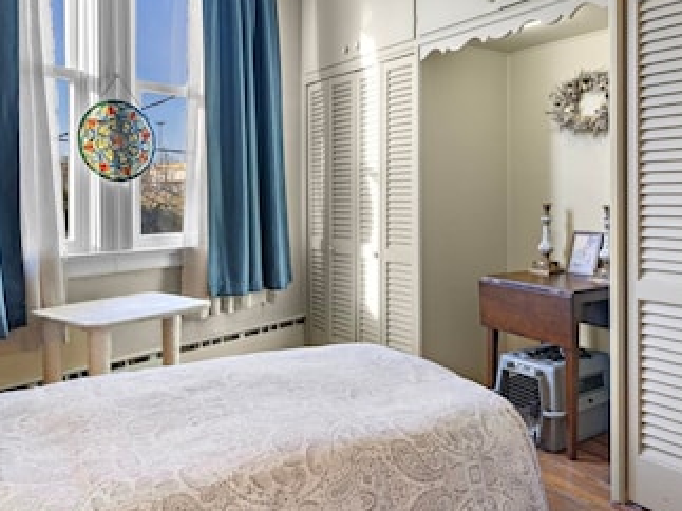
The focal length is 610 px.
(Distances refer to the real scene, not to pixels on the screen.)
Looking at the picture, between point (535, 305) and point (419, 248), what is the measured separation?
2.18 ft

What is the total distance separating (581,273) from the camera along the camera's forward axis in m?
2.98

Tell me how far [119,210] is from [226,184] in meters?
0.59

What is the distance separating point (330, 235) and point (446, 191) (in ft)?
2.73

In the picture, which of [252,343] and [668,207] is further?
[252,343]

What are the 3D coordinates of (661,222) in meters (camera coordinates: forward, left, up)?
(2.06, -1.12, 0.12)

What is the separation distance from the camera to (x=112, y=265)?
3111 mm

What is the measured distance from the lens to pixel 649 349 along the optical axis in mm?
2149

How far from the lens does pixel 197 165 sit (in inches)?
132

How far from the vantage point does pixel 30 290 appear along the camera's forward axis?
274 cm

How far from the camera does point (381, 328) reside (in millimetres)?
3389

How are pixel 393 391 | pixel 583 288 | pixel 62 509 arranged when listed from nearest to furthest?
pixel 62 509 → pixel 393 391 → pixel 583 288

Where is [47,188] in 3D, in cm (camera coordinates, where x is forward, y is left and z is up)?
(276, 130, 31)

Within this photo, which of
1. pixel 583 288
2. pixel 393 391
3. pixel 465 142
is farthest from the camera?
pixel 465 142

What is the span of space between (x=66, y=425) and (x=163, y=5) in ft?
7.99

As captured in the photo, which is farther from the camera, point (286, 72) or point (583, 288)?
point (286, 72)

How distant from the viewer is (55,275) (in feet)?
9.25

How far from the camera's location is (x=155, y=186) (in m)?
3.28

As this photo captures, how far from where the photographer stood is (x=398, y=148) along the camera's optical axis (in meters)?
3.18

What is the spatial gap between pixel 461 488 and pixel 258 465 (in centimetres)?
57

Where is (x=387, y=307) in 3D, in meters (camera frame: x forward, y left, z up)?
(3.34, -0.26, -0.27)

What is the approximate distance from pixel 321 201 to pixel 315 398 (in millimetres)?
2048

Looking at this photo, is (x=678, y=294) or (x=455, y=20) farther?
(x=455, y=20)
